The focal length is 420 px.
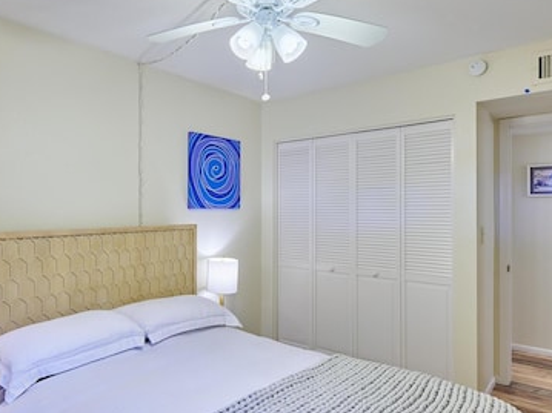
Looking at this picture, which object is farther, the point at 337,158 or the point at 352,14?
the point at 337,158

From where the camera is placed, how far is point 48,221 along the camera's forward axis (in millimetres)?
2380

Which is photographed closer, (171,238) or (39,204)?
(39,204)

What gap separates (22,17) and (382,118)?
2.59 meters

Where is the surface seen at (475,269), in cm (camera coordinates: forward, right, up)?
(310, 134, -43)

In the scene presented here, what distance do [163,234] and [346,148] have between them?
172cm

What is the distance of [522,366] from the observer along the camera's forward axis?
417 cm

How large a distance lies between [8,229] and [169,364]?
1.17m

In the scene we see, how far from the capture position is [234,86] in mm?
3591

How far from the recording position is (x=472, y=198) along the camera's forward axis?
311 centimetres

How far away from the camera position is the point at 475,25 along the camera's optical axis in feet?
8.31

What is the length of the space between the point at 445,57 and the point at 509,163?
1234mm

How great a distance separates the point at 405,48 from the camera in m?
2.84

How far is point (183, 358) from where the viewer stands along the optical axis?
2139mm

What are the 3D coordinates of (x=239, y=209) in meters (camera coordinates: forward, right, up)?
(3.86, -0.36, -0.03)

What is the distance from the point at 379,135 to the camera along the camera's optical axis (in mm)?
3532

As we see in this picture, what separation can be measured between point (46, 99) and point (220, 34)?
112 cm

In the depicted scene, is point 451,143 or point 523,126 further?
point 523,126

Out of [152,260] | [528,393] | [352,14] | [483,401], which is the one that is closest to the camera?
[483,401]

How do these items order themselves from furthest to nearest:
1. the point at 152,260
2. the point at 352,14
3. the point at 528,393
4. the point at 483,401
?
the point at 528,393 > the point at 152,260 > the point at 352,14 > the point at 483,401

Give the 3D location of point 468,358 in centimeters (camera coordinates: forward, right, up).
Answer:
(314, 131, -107)

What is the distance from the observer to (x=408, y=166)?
11.2 ft

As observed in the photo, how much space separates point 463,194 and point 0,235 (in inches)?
117
